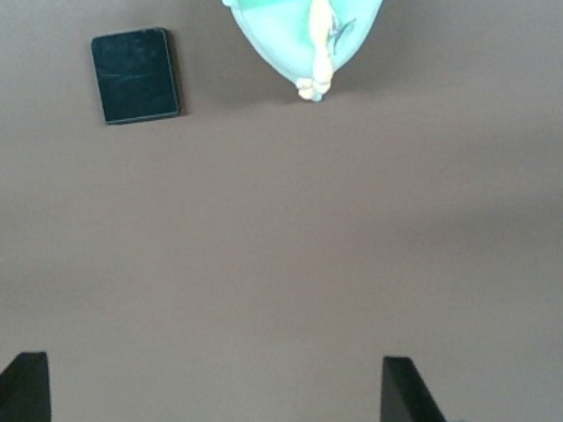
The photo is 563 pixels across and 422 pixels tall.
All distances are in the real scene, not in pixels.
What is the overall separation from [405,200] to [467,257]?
9.0 centimetres

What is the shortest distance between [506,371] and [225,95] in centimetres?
42.2

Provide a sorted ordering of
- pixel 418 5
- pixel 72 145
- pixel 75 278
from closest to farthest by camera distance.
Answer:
pixel 418 5 < pixel 72 145 < pixel 75 278

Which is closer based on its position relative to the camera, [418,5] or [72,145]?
[418,5]

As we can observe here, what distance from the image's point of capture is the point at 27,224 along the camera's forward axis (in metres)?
0.574

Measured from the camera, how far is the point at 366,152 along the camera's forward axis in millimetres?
556

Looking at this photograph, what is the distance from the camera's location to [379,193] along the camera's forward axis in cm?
56.9

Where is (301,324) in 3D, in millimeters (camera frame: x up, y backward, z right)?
(-120, -613, 21)

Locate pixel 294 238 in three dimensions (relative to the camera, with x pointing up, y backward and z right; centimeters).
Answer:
(-2.7, -58.3, 1.3)

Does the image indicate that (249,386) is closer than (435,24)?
No

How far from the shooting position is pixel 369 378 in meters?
0.635

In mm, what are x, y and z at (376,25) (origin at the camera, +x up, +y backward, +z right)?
(173, -519, 88)

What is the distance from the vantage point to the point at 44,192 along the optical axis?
56.4 centimetres

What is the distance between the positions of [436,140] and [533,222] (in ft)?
0.435

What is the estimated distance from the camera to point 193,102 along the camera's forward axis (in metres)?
0.539

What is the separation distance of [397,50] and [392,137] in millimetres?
84

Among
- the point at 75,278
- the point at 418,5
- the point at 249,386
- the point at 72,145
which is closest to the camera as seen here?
the point at 418,5

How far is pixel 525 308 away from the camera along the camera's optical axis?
611mm

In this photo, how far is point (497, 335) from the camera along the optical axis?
0.620 m

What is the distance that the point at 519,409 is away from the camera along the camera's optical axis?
0.649 meters

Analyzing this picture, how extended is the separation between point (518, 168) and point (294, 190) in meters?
0.221

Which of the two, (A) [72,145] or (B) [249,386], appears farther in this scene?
(B) [249,386]

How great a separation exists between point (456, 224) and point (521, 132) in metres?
0.109
